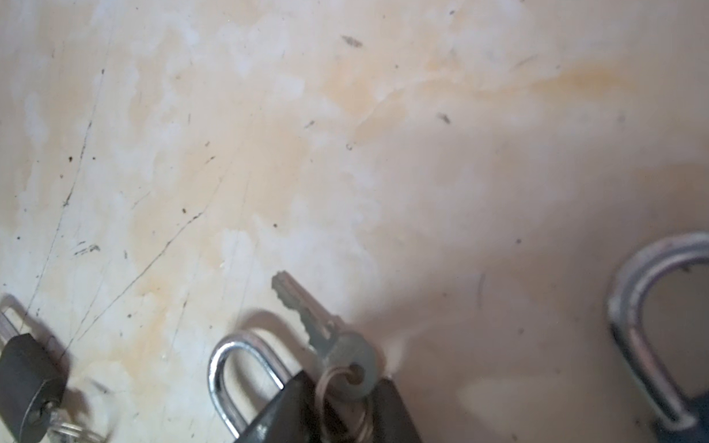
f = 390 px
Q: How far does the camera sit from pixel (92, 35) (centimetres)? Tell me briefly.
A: Roughly 14.8 centimeters.
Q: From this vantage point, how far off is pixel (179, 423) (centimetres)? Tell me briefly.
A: The depth is 13.4 centimeters.
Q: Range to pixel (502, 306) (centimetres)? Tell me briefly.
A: Pixel (502, 306) sits about 9.4 centimeters away.
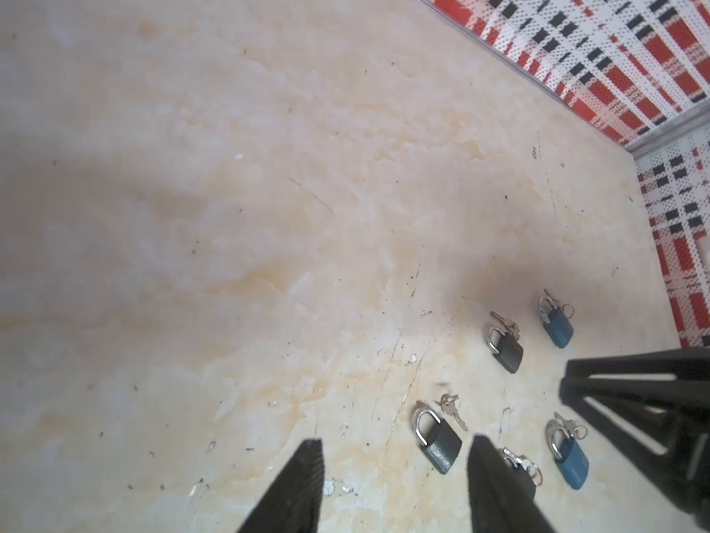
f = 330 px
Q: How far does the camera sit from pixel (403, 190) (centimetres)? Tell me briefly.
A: Roughly 35.5 centimeters.
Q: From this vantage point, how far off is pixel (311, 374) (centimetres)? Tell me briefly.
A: The depth is 26.3 centimeters.
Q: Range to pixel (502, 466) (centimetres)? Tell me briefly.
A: Pixel (502, 466) sits about 7.5 centimeters away.
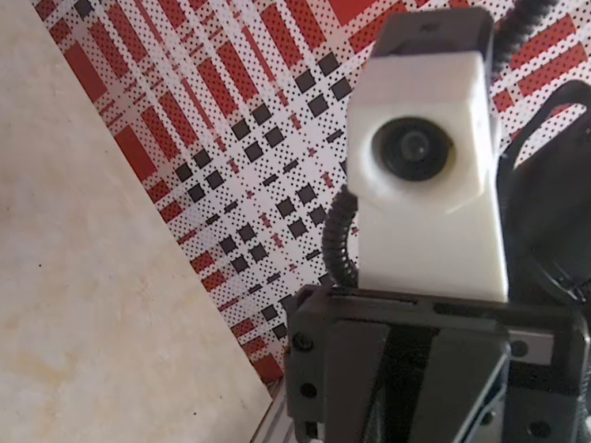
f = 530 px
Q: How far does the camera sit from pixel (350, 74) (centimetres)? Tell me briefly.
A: Roughly 67.7 centimeters.
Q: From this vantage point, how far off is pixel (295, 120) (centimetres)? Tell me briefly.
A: The depth is 70.4 centimeters.
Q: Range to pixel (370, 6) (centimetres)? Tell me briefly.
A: Pixel (370, 6) sits about 65.7 centimeters away.
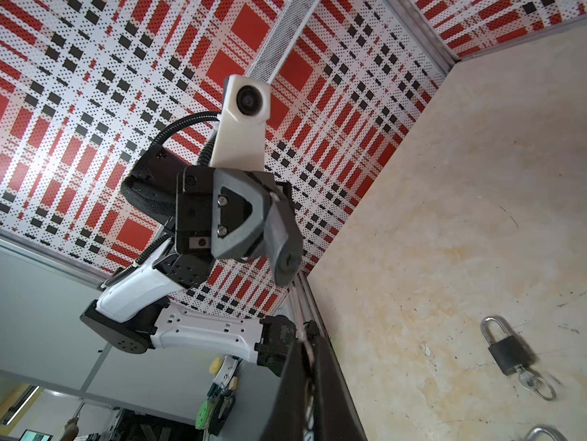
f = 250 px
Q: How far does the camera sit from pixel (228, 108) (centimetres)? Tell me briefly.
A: Roughly 19.6 centimeters.
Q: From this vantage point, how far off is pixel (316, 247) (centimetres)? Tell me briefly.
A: The depth is 81.6 centimeters.
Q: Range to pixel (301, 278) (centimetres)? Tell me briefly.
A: Pixel (301, 278) sits about 79.4 centimeters away.
